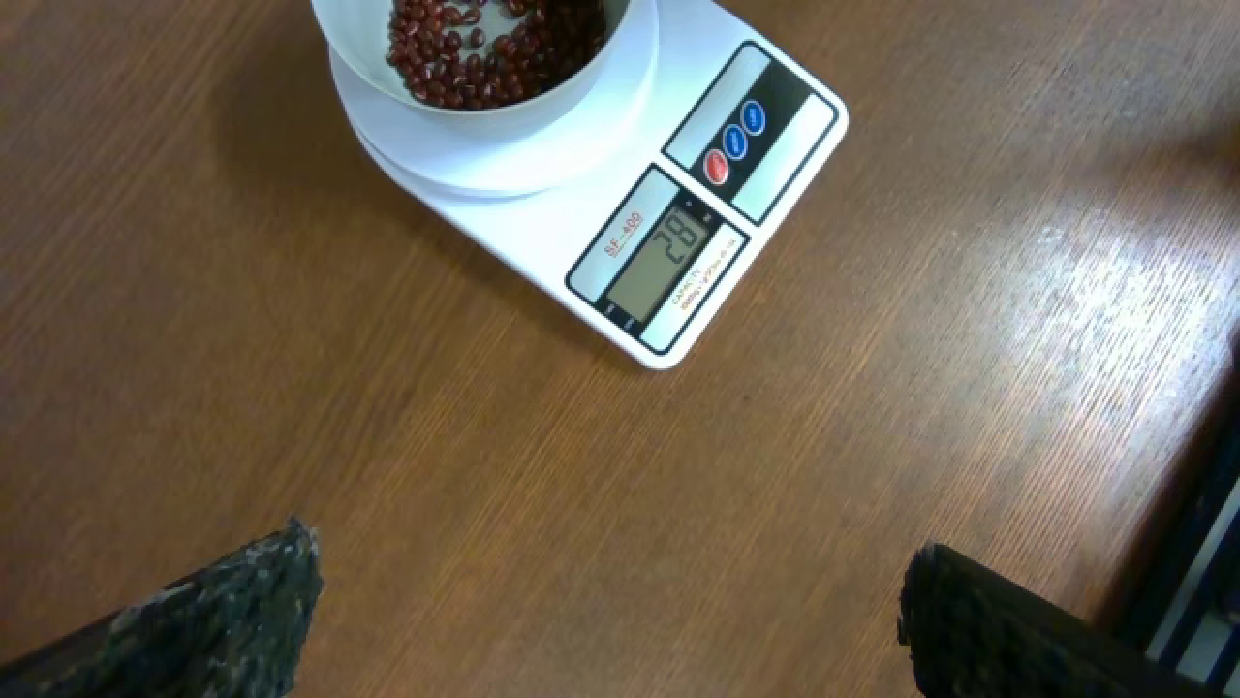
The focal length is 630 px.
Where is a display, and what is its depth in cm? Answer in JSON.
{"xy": [679, 239], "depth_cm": 28.1}
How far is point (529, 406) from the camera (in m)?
0.29
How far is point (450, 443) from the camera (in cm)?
29.0
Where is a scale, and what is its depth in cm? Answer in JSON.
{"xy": [630, 202], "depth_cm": 28.0}
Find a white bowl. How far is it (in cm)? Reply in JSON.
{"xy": [545, 109], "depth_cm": 23.9}
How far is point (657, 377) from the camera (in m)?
0.29
